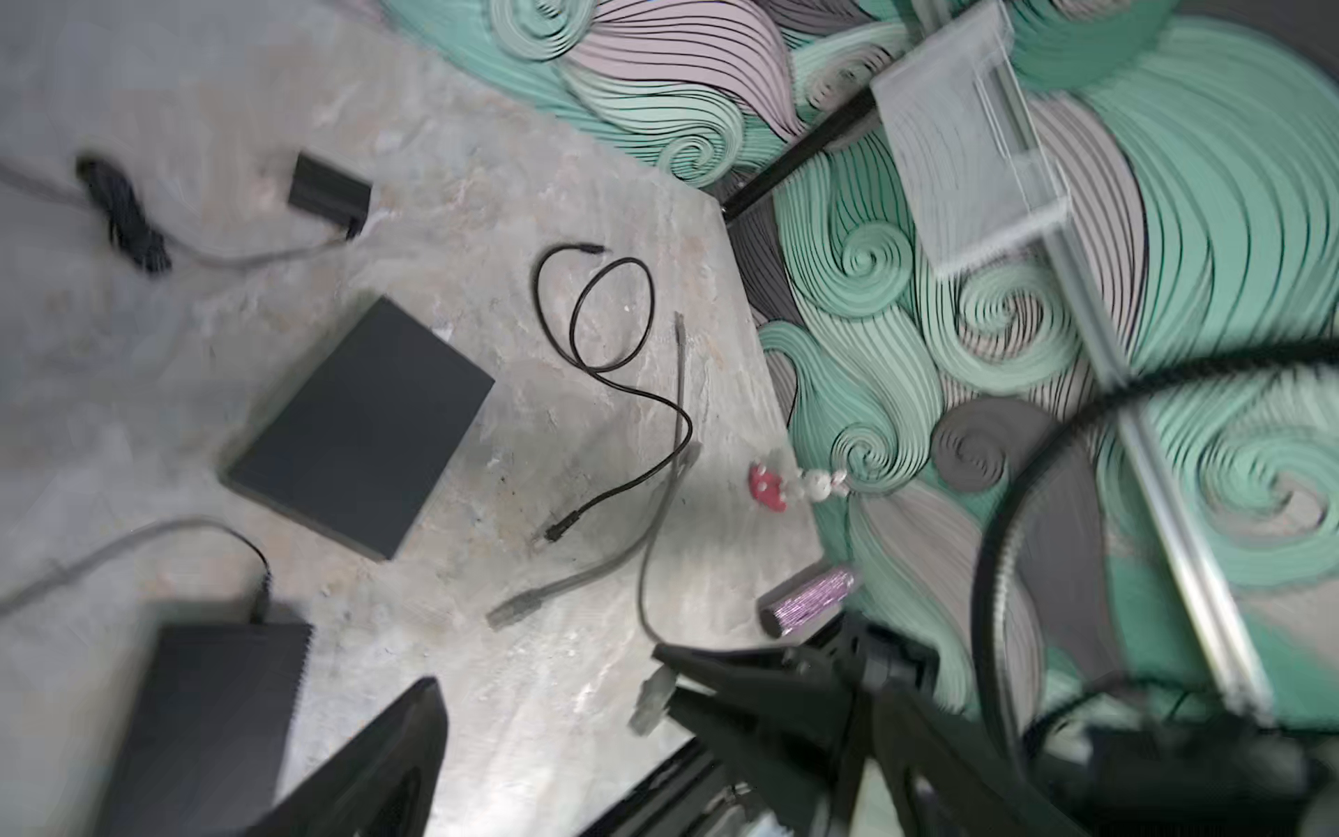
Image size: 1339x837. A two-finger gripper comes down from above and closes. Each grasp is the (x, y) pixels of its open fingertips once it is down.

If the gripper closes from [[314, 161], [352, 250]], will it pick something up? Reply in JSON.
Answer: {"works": true}

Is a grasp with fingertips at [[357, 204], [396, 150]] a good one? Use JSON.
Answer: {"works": false, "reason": "finger_hits_object"}

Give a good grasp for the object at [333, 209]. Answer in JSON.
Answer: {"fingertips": [[271, 176], [378, 223]]}

